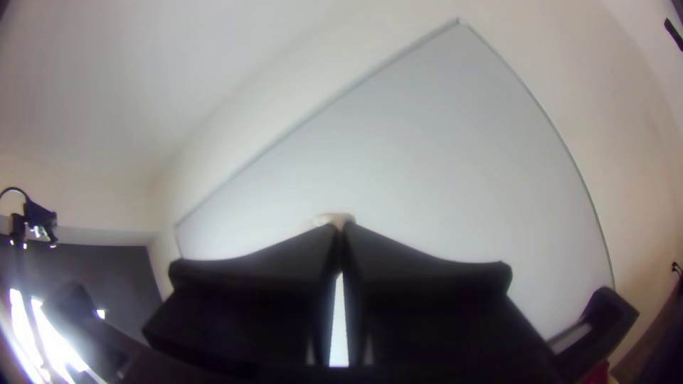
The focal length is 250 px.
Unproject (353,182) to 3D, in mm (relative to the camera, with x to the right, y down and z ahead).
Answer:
(38, 66, 829)

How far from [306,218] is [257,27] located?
817mm

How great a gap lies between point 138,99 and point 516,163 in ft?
5.177

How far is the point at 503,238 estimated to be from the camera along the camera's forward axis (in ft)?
2.040

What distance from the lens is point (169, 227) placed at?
1167 millimetres

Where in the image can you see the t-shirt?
(334, 219)

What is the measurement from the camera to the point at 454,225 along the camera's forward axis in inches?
27.09

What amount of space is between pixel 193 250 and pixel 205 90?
0.830 metres

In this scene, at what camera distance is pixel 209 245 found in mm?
1029

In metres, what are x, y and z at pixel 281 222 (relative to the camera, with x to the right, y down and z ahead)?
(-0.233, 0.231, 0.902)

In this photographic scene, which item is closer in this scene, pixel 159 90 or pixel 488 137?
pixel 488 137

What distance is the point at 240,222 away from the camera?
0.974 metres

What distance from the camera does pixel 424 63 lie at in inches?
31.73

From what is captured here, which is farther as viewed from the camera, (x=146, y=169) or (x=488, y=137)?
(x=146, y=169)

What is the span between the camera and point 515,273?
1.907 ft

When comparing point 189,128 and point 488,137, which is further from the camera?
point 189,128

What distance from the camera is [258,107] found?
1.032m

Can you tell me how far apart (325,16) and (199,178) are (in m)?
1.010
